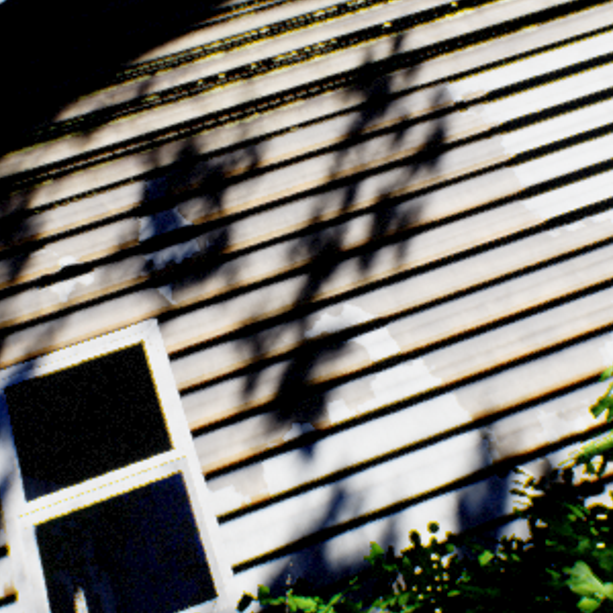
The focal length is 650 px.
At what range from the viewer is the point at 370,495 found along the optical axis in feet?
11.5

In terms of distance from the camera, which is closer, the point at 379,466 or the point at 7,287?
the point at 379,466

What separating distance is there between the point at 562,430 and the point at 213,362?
1905 millimetres

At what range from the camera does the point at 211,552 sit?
11.2 feet

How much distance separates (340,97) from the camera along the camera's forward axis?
429cm

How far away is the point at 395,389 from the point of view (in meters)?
3.67

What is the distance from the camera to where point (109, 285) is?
12.5 feet

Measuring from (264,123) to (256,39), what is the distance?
705 mm

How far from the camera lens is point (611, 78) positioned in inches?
173

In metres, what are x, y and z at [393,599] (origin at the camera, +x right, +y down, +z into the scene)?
(0.27, 0.95, 2.24)

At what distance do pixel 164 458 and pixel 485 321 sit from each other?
1.94 m

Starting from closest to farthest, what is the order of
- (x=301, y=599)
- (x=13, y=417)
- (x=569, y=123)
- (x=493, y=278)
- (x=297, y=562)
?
(x=301, y=599) → (x=297, y=562) → (x=493, y=278) → (x=569, y=123) → (x=13, y=417)

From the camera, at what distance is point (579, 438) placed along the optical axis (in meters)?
3.62

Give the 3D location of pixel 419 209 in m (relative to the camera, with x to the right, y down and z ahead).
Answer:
(0.68, -0.60, 4.04)

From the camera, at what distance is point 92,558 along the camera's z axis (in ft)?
36.1

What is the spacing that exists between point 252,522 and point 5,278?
2.02m

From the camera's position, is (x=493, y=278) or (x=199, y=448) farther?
(x=493, y=278)

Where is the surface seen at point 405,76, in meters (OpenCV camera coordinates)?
(0.66, -1.55, 4.36)

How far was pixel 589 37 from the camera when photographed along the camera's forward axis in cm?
450

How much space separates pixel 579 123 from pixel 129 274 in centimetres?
301

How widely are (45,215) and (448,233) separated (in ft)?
8.15

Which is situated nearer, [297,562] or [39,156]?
[297,562]

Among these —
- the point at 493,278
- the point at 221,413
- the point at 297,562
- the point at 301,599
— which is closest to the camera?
the point at 301,599
